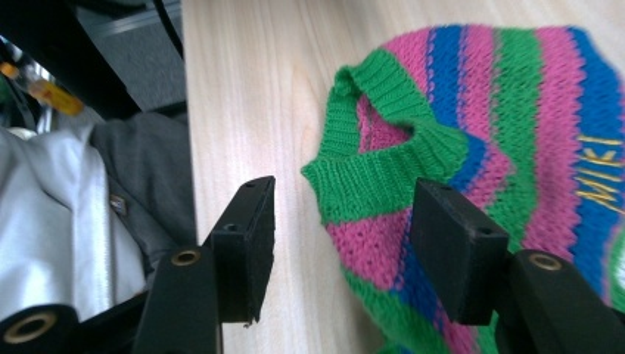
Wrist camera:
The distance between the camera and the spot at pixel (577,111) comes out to 14.4 centimeters.
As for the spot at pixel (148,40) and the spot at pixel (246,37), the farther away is the spot at pixel (148,40).
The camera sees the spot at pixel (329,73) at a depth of 19.1 centimeters.
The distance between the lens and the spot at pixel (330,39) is 19.9 centimeters.
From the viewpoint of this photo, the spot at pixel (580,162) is 13.7 centimeters away.
